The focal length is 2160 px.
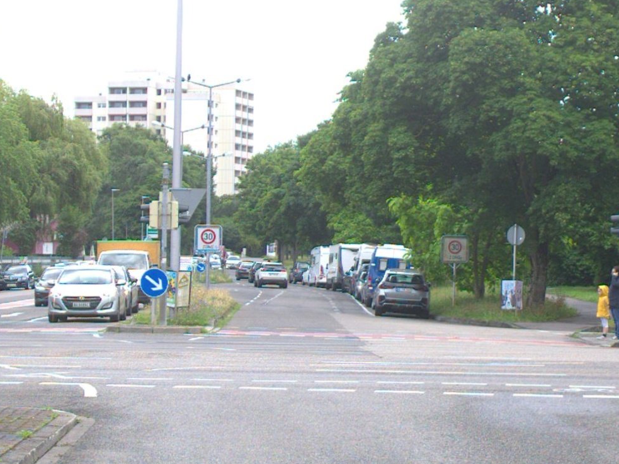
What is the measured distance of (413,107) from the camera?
220 feet

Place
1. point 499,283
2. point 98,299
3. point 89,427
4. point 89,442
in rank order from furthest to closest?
point 499,283, point 98,299, point 89,427, point 89,442

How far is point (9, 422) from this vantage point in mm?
17990

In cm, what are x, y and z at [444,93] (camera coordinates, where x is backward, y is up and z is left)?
(-6669, 424, -414)

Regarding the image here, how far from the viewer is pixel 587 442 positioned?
57.3ft

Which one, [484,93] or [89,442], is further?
[484,93]

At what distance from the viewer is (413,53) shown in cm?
6762

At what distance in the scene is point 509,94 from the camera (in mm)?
64584

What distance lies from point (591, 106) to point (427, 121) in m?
5.57

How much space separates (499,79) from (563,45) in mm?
2487

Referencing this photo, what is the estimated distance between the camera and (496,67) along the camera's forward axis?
212 feet

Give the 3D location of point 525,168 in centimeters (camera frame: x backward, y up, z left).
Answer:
(-7037, 206, -700)

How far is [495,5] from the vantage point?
6612 cm

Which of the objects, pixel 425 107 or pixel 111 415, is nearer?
pixel 111 415

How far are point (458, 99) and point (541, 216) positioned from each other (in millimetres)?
5385

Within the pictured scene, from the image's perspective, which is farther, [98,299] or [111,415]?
[98,299]

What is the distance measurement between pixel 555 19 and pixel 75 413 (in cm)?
5751

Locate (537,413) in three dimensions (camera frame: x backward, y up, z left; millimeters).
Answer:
(-19876, -1663, -2092)

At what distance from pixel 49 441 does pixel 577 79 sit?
162ft

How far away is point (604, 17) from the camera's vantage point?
65430mm

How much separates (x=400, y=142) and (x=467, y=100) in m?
2.98

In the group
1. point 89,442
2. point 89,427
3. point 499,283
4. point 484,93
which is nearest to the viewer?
point 89,442

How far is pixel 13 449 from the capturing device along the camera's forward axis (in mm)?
15683
